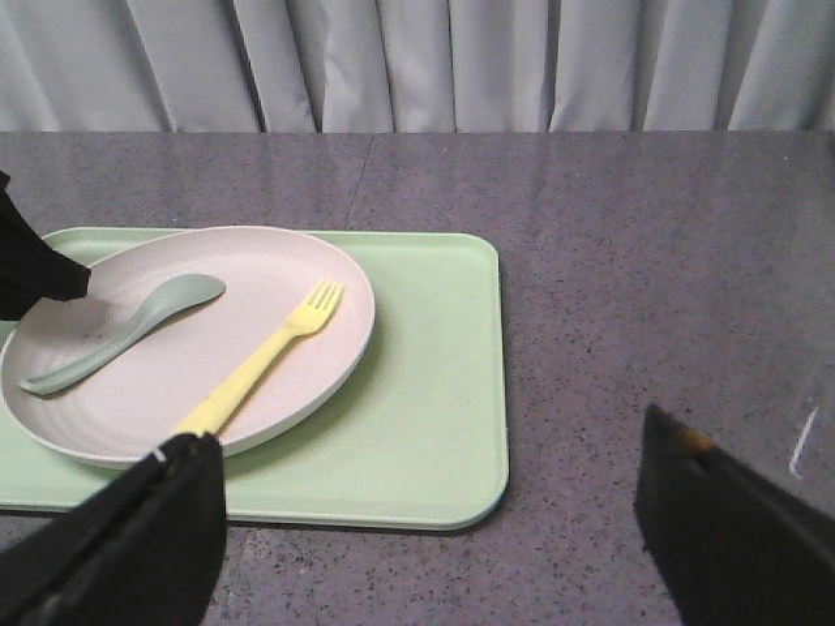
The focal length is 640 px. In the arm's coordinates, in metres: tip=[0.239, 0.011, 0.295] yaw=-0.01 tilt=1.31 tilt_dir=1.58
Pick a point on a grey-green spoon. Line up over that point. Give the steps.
Grey-green spoon: at (184, 292)
Where the gripper would land: below the image
Gap right in the image ≈ -0.175 m
Gap up in the image ≈ 0.290 m
Image right, in the arm's axes = (cos(yaw), sin(yaw)) = (cos(-0.01), sin(-0.01)) = (1.000, -0.010)
Image up, in the arm's axes = (-sin(yaw), cos(yaw)) = (0.010, 1.000)
Move = gap right × image right + gap up × image up = -0.175 × (1.000, -0.010) + 0.290 × (0.010, 1.000) = (-0.172, 0.292) m
Target = tip + move = (0.239, 0.011) + (-0.172, 0.292) = (0.067, 0.303) m
Length of the move = √((-0.172)² + 0.292²) = 0.339 m
Lined up before the move (within 0.02 m)? 0.339 ≥ 0.02, so no
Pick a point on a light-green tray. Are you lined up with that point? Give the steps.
Light-green tray: at (405, 450)
Where the gripper would land: below the image
Gap right in the image ≈ -0.021 m
Gap up in the image ≈ 0.163 m
Image right, in the arm's axes = (cos(yaw), sin(yaw)) = (cos(-0.01), sin(-0.01)) = (1.000, -0.010)
Image up, in the arm's axes = (-sin(yaw), cos(yaw)) = (0.010, 1.000)
Move = gap right × image right + gap up × image up = -0.021 × (1.000, -0.010) + 0.163 × (0.010, 1.000) = (-0.019, 0.163) m
Target = tip + move = (0.239, 0.011) + (-0.019, 0.163) = (0.220, 0.174) m
Length of the move = √((-0.019)² + 0.163²) = 0.164 m
Lined up (within 0.02 m)? 0.164 ≥ 0.02, so no
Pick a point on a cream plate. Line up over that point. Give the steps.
Cream plate: at (111, 417)
Where the gripper would land: below the image
Gap right in the image ≈ -0.192 m
Gap up in the image ≈ 0.189 m
Image right, in the arm's axes = (cos(yaw), sin(yaw)) = (cos(-0.01), sin(-0.01)) = (1.000, -0.010)
Image up, in the arm's axes = (-sin(yaw), cos(yaw)) = (0.010, 1.000)
Move = gap right × image right + gap up × image up = -0.192 × (1.000, -0.010) + 0.189 × (0.010, 1.000) = (-0.190, 0.191) m
Target = tip + move = (0.239, 0.011) + (-0.190, 0.191) = (0.049, 0.202) m
Length of the move = √((-0.190)² + 0.191²) = 0.269 m
Lined up before the move (within 0.02 m)? 0.269 ≥ 0.02, so no
